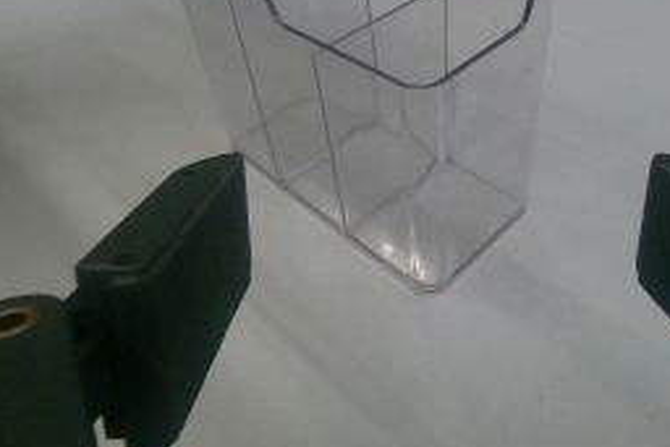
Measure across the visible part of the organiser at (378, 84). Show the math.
Actual span ≈ 13.0 cm
Opposite edges: (197, 43), (534, 130)
Span in the image = √((534 − 197)² + (130 − 43)²) = 348 px
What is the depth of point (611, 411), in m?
0.162
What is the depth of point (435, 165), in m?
0.158
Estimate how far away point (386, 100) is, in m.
0.147
